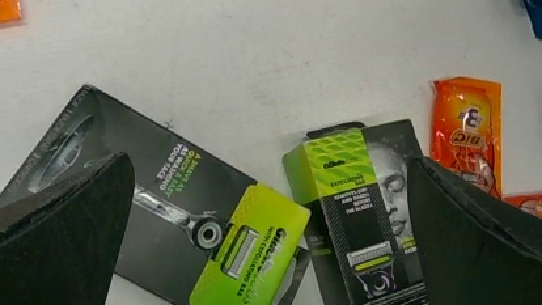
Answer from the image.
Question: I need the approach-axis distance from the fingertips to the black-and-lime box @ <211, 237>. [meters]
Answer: 0.066 meters

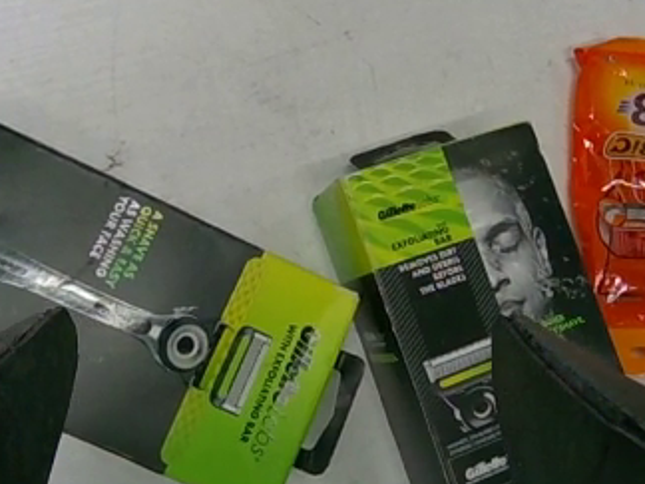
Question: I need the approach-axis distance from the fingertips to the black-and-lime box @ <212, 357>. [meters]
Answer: 0.077 meters

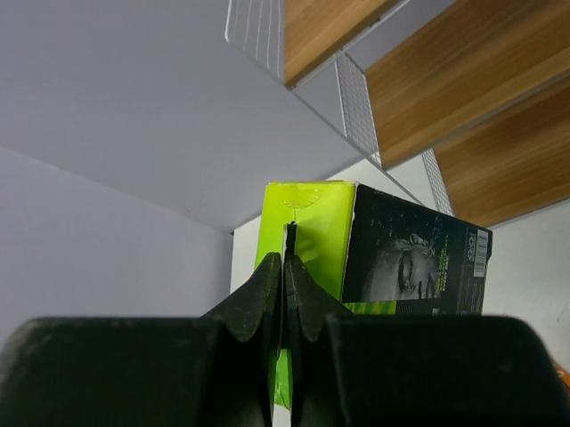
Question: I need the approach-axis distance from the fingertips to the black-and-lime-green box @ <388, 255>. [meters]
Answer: 0.009 meters

